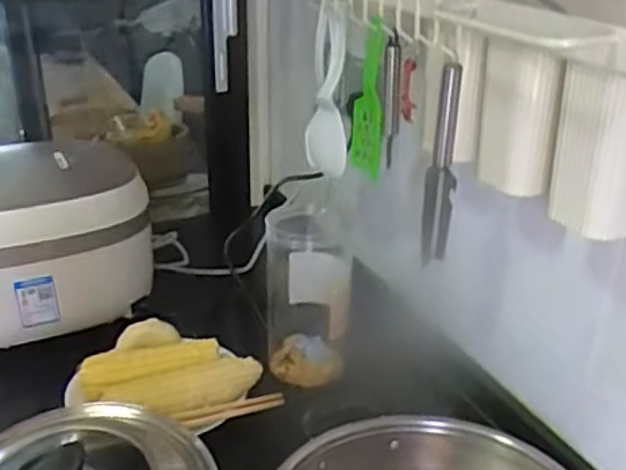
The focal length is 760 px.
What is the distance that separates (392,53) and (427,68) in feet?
0.147

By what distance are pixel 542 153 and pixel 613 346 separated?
0.632ft

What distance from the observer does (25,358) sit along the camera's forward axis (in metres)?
0.922

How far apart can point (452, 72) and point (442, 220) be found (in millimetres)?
143

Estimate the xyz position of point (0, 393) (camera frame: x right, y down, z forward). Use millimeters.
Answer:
(-378, 192, 899)

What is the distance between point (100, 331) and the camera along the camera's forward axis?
0.961 m

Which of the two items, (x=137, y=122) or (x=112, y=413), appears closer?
(x=112, y=413)

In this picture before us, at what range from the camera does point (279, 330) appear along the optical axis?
3.156 feet

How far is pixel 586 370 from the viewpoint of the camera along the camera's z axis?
27.94 inches

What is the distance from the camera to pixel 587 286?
2.258ft

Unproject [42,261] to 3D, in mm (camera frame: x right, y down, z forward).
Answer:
(-312, 31, 870)

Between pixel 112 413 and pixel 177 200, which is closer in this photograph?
pixel 112 413

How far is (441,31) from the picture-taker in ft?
2.277

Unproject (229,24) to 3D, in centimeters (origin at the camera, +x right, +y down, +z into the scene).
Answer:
(-13.8, -34.3, 127.6)

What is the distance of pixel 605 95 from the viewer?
1.797 feet

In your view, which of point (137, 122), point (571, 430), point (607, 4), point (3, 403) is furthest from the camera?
point (137, 122)

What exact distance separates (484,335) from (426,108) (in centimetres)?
24.9

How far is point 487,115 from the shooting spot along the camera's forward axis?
0.677 meters

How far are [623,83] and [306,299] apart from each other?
495 mm

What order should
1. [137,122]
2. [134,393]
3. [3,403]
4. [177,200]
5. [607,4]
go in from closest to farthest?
1. [607,4]
2. [134,393]
3. [3,403]
4. [137,122]
5. [177,200]

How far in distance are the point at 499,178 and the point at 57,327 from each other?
56.7 cm

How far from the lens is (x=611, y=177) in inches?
22.11

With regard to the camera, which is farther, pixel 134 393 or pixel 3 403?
pixel 3 403
